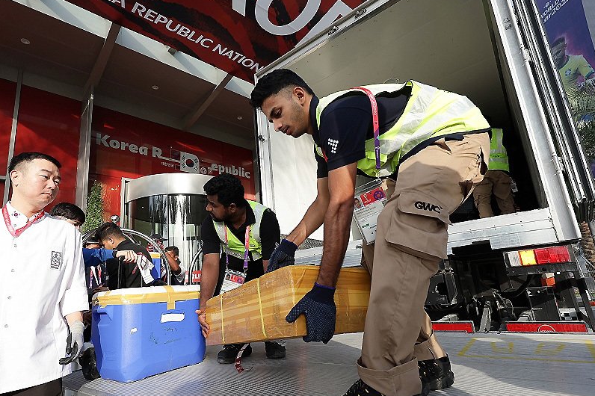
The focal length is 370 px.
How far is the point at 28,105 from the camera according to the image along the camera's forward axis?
9.01m

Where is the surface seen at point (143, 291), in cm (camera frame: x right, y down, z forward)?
(-93, 57, 225)

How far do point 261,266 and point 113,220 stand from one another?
4.03m

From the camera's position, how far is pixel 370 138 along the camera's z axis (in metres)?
1.62

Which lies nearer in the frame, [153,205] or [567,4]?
[153,205]

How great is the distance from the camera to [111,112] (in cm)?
1059

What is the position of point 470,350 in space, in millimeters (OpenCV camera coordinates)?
(1102, 970, 2367)

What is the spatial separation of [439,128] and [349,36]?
3326mm

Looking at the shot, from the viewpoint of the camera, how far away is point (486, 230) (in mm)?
2817

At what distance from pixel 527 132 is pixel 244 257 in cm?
235

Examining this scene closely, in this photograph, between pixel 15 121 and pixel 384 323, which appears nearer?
pixel 384 323

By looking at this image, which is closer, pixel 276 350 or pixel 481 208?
pixel 276 350

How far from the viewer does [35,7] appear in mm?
7441

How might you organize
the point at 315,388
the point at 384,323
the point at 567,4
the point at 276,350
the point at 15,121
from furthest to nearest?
the point at 567,4, the point at 15,121, the point at 276,350, the point at 315,388, the point at 384,323

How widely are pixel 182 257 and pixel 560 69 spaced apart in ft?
118

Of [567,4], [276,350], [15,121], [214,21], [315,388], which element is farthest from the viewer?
[567,4]

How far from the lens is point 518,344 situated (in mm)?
2413

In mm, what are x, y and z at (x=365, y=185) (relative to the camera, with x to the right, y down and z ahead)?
(873, -155, 4774)

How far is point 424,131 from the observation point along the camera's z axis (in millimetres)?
1555

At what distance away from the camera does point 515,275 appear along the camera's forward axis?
2.59m

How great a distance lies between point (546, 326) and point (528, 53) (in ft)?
6.62

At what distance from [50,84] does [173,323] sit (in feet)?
32.1

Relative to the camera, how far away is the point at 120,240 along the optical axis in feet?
12.9
